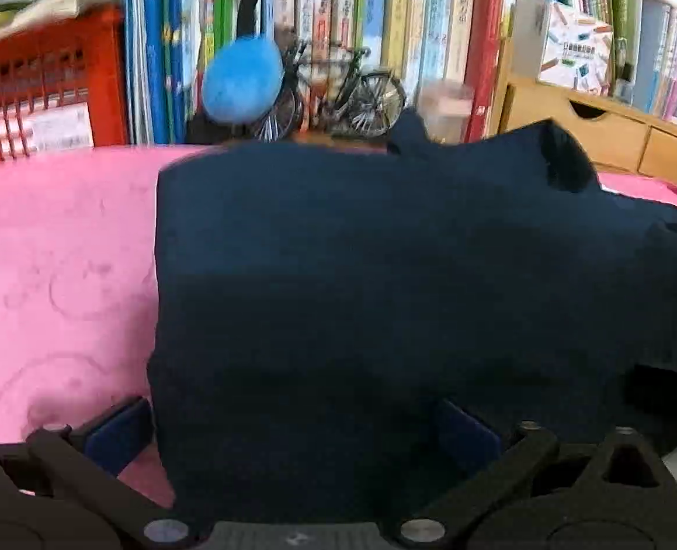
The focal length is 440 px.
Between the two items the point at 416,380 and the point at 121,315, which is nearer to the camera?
the point at 416,380

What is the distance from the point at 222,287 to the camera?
0.14m

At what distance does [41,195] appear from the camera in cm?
26.2

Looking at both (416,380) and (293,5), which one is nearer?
(416,380)

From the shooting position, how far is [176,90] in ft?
1.09

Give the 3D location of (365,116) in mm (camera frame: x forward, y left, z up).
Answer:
(401, -28, 153)

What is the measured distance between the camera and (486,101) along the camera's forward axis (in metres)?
0.40

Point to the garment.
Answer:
(386,282)

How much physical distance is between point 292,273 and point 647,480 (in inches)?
4.84

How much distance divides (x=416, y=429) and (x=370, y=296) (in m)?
0.05

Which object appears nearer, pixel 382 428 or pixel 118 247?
pixel 382 428

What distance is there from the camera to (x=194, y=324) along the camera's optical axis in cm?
13.7

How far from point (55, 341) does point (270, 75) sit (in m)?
0.26

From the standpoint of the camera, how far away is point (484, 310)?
15.2cm

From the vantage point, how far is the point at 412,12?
37.3 centimetres

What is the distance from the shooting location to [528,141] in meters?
0.34

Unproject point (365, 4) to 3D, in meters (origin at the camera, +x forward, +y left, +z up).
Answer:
(0.360, -0.031, 0.258)

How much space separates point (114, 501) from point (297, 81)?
0.38 metres
